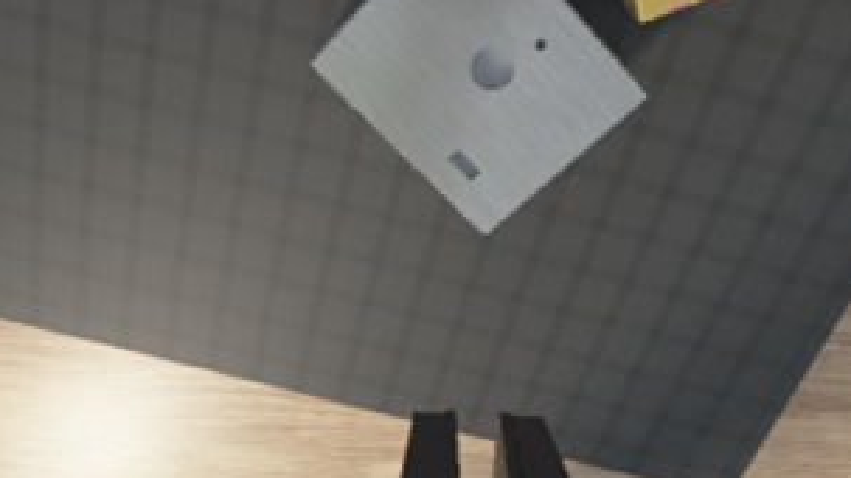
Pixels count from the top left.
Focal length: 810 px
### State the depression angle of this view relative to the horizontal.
65°

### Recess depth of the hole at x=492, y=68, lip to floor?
0.7 centimetres

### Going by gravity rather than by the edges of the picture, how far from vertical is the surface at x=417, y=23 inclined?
90°

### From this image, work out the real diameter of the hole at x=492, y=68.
1.8 centimetres

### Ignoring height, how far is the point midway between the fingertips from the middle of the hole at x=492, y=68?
1.0 centimetres

